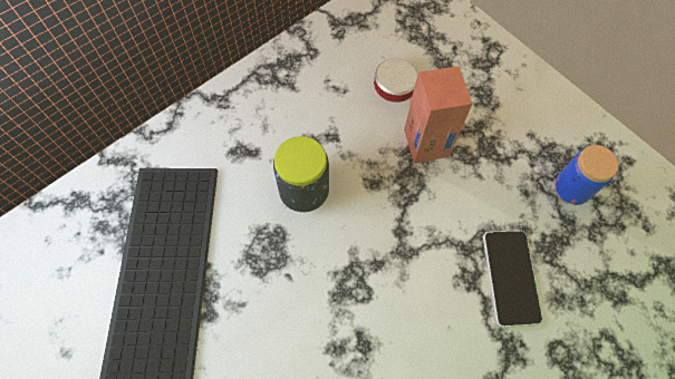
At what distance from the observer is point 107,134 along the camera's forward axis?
113.9 cm

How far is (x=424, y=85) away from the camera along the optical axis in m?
0.82

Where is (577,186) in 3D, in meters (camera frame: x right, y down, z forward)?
(0.412, -0.005, 0.892)

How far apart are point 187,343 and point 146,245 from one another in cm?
17.4

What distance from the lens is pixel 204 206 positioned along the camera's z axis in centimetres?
93.0

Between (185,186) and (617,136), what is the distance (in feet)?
2.67

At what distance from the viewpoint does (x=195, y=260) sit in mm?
895

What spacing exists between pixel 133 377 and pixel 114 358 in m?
0.04

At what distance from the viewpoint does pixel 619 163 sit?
0.98 meters

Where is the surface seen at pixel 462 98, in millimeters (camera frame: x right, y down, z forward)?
(194, -141, 815)

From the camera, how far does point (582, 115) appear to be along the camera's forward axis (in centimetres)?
102.5

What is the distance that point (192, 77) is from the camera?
1187 mm

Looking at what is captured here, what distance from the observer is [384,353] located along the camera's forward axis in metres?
0.86

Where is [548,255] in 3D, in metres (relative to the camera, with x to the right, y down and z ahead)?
(0.367, 0.115, 0.916)

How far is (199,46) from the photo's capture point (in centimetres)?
112.5
